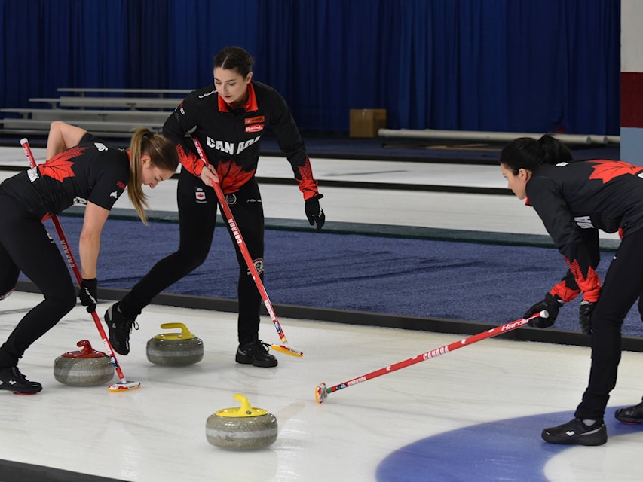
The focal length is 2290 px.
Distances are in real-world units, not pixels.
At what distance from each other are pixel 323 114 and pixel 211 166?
86.6ft

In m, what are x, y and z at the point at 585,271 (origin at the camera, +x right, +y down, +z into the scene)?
(0.75, 0.09, 6.49)

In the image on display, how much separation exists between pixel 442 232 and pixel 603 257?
2.04 metres

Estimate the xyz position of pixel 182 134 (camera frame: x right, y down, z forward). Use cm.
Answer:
(-53, -40, 869)

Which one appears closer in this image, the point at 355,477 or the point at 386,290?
the point at 355,477

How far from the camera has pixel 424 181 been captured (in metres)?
21.9

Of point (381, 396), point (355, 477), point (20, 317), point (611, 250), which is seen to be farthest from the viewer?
point (611, 250)

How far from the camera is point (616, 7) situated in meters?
29.0

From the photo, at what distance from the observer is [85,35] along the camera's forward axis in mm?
37781

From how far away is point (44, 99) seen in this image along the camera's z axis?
36.1 meters

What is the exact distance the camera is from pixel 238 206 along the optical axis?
28.7 ft

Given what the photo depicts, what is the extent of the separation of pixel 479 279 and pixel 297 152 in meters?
3.45

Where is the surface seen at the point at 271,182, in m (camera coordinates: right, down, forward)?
(-0.48, -0.56, 21.92)

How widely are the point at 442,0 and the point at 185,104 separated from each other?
23.7 metres

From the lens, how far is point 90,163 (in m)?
7.67

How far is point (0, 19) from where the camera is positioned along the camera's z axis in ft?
129

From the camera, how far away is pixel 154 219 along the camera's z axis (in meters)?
16.8

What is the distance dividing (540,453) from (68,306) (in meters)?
1.98

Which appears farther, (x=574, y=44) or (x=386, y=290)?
(x=574, y=44)

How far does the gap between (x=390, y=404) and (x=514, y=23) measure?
23.7 m

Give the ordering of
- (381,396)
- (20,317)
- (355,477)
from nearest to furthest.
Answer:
(355,477) → (381,396) → (20,317)

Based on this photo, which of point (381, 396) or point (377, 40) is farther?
point (377, 40)

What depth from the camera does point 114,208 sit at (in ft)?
60.6
